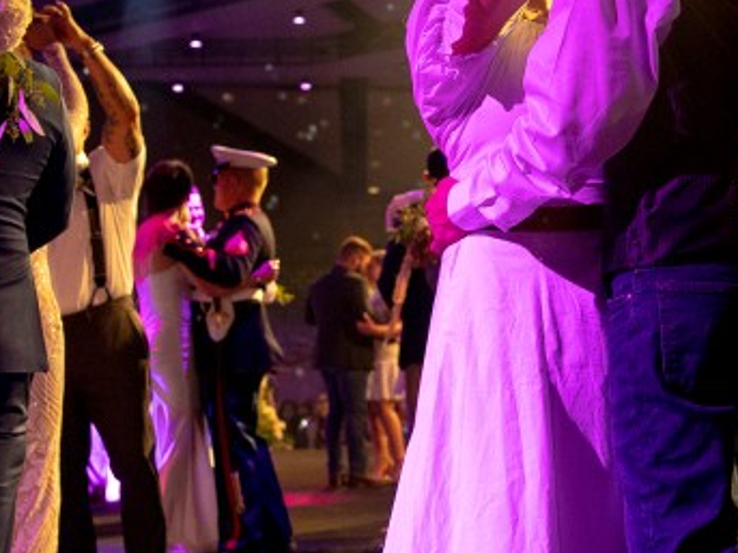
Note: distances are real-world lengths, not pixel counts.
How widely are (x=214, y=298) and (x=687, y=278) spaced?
14.2 feet

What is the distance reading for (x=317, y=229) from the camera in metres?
25.0

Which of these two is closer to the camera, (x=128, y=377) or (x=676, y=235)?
(x=676, y=235)

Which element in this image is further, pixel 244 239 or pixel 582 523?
pixel 244 239

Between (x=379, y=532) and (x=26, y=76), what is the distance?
472 centimetres

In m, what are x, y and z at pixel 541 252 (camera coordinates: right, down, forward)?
(0.28, -0.04, 2.08)

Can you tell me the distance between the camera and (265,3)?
21736 mm

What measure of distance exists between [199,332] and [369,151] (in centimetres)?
1935

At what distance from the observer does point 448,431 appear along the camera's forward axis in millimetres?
2099

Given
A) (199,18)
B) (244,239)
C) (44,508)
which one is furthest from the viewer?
(199,18)

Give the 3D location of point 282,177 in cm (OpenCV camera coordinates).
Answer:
(-174, -200, 2599)

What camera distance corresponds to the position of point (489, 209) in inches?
79.1

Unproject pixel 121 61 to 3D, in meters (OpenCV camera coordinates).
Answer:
(-4.49, -3.90, 23.37)

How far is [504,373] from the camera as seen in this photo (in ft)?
6.74

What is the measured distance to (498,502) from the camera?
202 cm

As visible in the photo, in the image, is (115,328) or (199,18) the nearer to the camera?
(115,328)

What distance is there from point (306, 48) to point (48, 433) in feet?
68.4

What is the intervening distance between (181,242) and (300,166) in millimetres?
20232

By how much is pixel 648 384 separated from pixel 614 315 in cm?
13

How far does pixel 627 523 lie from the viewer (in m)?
1.95

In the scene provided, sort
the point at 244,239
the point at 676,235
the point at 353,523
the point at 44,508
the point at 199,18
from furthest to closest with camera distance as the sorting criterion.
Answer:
1. the point at 199,18
2. the point at 353,523
3. the point at 244,239
4. the point at 44,508
5. the point at 676,235

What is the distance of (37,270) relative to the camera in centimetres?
360

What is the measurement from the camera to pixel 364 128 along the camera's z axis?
24804mm
